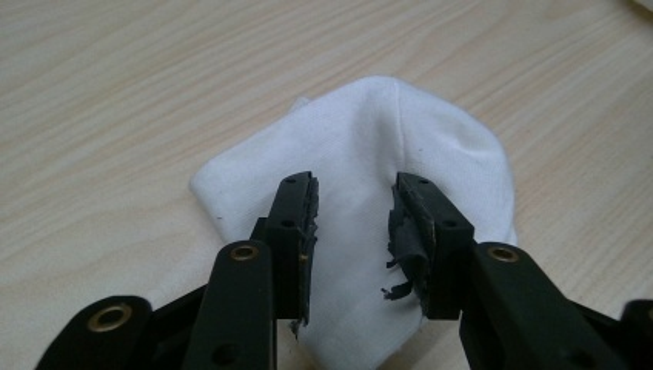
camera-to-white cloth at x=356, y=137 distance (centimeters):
11.3
